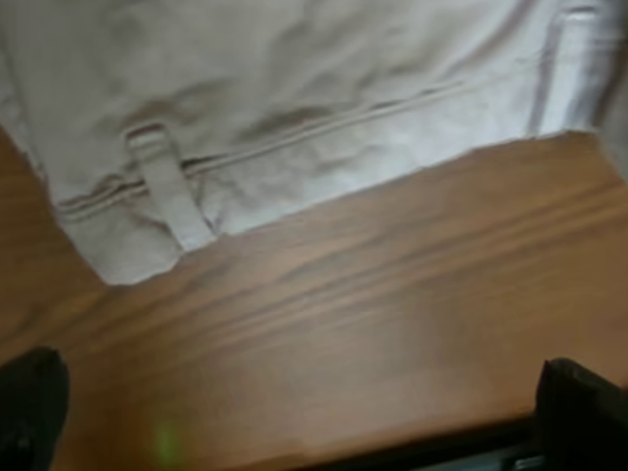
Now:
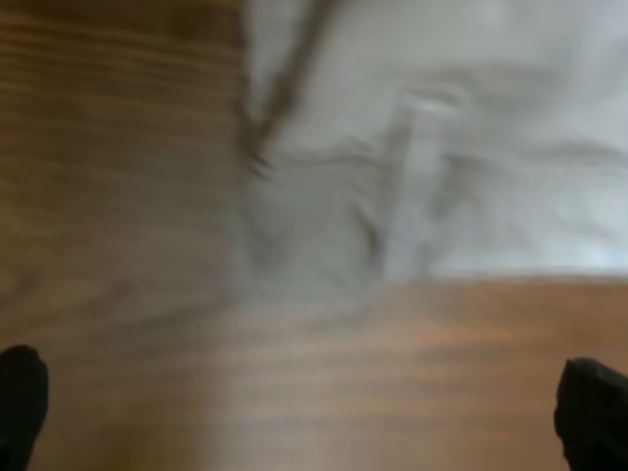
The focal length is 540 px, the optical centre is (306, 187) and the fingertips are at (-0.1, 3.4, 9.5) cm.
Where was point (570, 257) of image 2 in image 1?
[330, 188]
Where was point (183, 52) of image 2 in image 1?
out of view
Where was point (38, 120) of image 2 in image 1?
out of view
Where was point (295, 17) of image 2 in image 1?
[19, 111]
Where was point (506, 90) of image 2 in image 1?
[200, 104]
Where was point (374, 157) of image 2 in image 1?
[132, 181]
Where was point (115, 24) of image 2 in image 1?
out of view
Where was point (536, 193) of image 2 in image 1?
[268, 159]
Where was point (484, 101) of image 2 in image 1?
[187, 118]
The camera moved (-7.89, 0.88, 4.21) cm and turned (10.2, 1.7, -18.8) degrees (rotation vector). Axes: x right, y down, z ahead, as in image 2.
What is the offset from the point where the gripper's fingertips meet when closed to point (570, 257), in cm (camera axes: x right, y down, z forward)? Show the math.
Match in image 1: (330, 188)
Lens distortion: small
Corrected for the turn = (330, 188) rotated by (-10.2, -1.7, 18.8) degrees = (297, 289)
Parallax in x = 297 - 570 = -273 px
Pixels from centre = 297 - 306 = -9 px
Depth = (focal length * move right - pixels from centre * move ahead) / parallax = (540 * (-7.89) - (-9) * 4.21) / (-273) = (-4260.6 - (-37.89)) / (-273) = -4222.71 / (-273) = 15.5 cm
Right of the camera = (x - centre x) * depth / focal length = (570 - 306) * 15.5 / 540 = 7.6 cm
Down from the camera = (y - centre y) * depth / focal length = (257 - 187) * 15.5 / 540 = 2.0 cm
From the fingertips = (right, down, depth) - fingertips = (7.6, 2.0, 15.5) - (-0.1, 3.4, 9.5) = (7.7, -1.4, 6.0) cm
If I closed now, would that point be between the fingertips? no
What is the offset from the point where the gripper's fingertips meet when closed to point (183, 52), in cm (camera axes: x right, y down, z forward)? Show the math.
Match in image 1: out of view, so can't triangulate
Estimated depth: about 13.2 cm
Right of the camera = (x - centre x) * depth / focal length = (183 - 306) * 13.2 / 540 = -3.0 cm
Down from the camera = (y - centre y) * depth / focal length = (52 - 187) * 13.2 / 540 = -3.3 cm
From the fingertips = (right, down, depth) - fingertips = (-3.0, -3.3, 13.2) - (-0.1, 3.4, 9.5) = (-2.9, -6.7, 3.7) cm
If I closed now, would that point be between the fingertips? no
